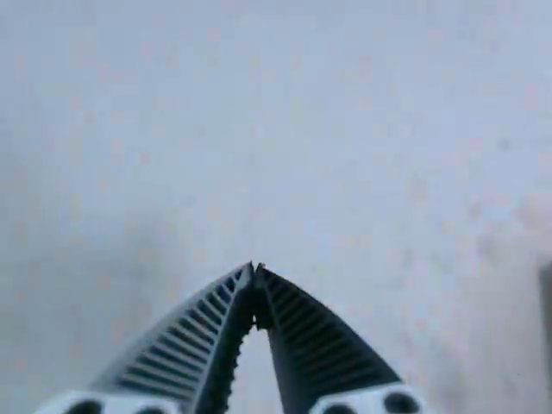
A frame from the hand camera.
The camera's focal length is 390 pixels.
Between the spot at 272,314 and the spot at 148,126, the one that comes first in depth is the spot at 272,314.
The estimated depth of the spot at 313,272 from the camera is 17.6 cm.
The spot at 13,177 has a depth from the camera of 17.5 cm.
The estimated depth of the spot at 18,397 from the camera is 15.4 cm.
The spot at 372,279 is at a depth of 17.8 cm.
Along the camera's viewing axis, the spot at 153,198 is 17.8 cm out.
